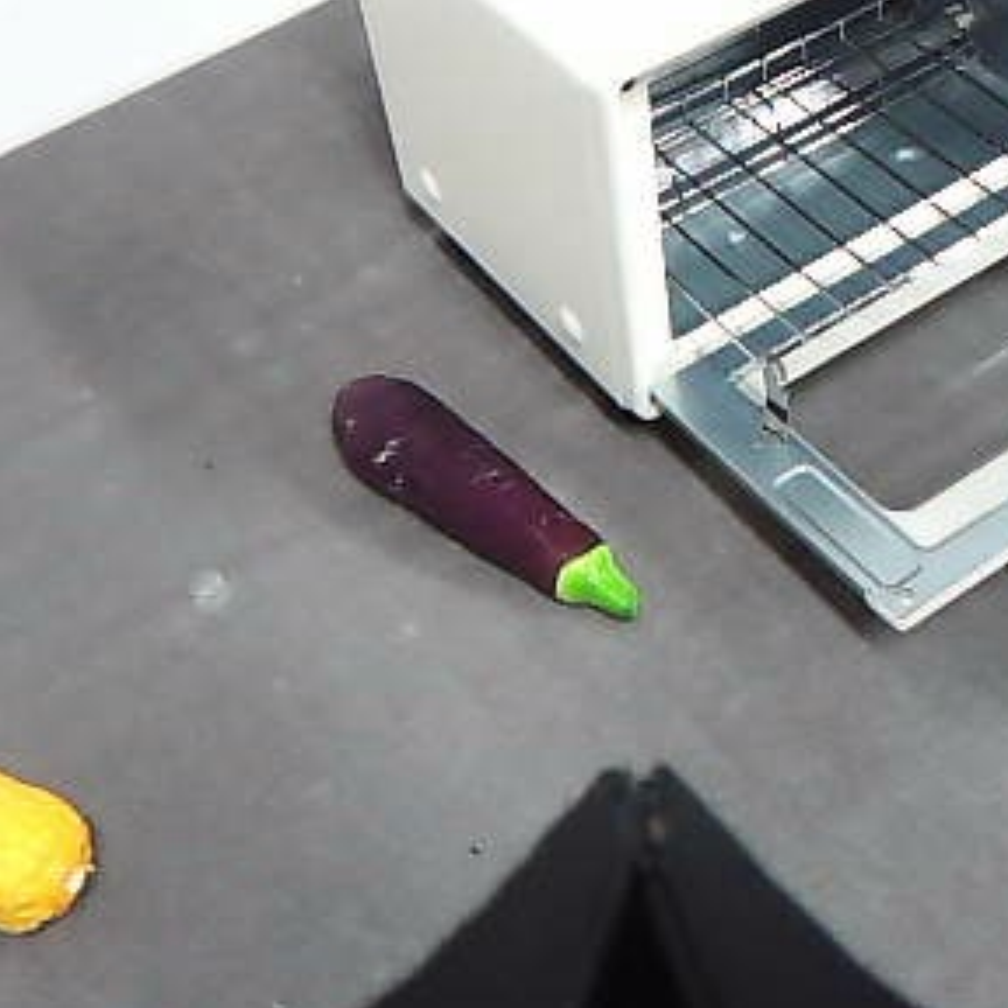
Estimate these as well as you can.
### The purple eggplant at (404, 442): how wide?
3.7 centimeters.

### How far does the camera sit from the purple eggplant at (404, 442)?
66.1 centimeters.

